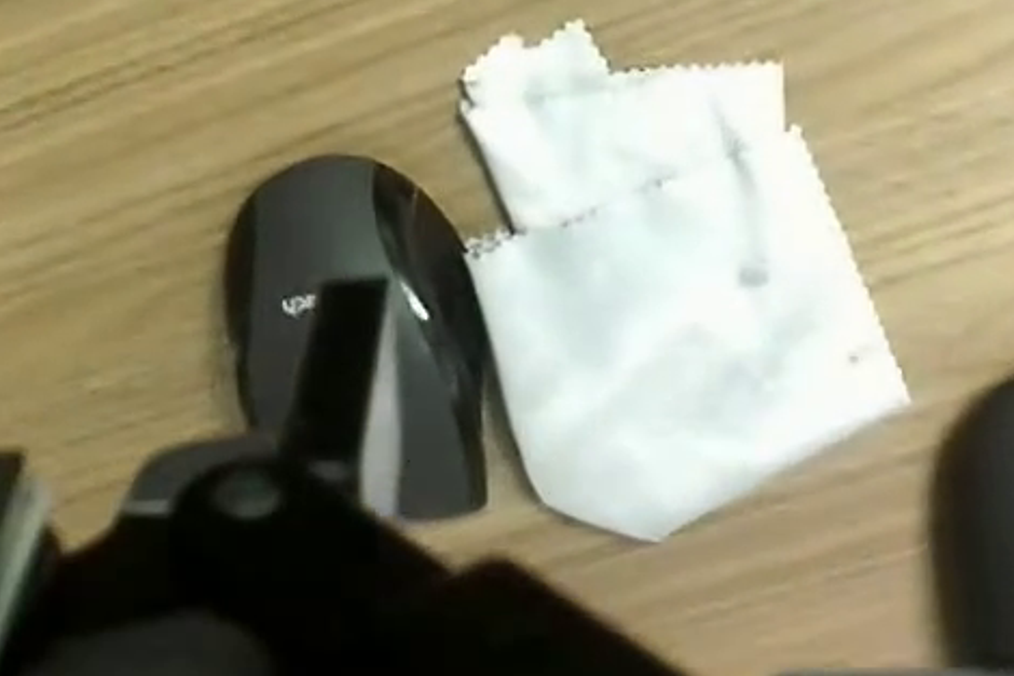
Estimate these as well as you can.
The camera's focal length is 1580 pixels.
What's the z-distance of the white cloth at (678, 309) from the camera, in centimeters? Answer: ~44.6 cm.
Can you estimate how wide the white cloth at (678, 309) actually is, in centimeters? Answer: ~10.6 cm.
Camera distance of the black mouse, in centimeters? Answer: ~42.4 cm.
